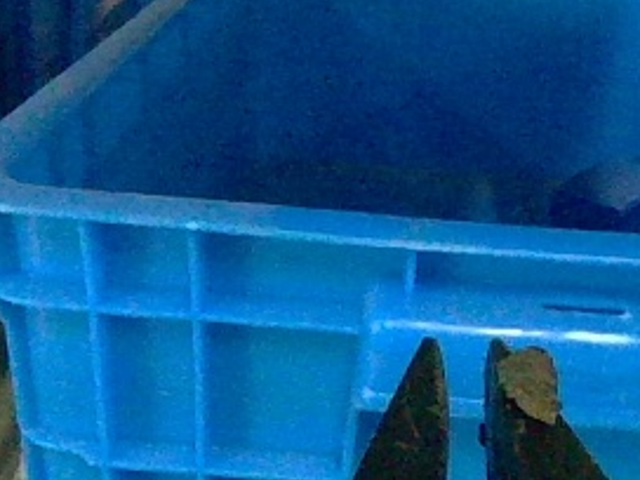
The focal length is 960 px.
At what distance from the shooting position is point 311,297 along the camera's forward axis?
0.233m

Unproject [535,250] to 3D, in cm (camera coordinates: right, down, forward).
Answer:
(4.9, 0.2, 21.3)

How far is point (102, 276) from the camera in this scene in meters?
0.234

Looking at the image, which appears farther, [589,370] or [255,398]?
[255,398]

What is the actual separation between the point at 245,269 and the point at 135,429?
0.060 meters

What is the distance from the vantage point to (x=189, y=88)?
1.474ft

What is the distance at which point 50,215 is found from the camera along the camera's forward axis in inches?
8.73

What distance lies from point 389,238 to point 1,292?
0.098 m

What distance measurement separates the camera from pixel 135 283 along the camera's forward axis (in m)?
0.237

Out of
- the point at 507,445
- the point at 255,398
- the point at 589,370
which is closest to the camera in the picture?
the point at 507,445

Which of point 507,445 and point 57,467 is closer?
point 507,445

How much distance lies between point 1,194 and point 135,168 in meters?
0.136

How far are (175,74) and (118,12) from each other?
503 millimetres

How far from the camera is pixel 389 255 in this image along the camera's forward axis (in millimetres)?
223

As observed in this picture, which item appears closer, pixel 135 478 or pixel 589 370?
pixel 589 370

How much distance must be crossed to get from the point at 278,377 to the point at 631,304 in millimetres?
89

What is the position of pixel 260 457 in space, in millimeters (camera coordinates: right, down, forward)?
(-15, 57, 258)

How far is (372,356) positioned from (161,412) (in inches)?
2.54

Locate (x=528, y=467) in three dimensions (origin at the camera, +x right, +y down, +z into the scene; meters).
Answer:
(0.017, 0.019, 0.079)

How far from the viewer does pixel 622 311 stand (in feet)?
0.726

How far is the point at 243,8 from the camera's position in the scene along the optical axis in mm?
578

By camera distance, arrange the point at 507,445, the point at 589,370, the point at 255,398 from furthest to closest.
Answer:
1. the point at 255,398
2. the point at 589,370
3. the point at 507,445

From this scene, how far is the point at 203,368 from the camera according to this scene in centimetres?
24.3
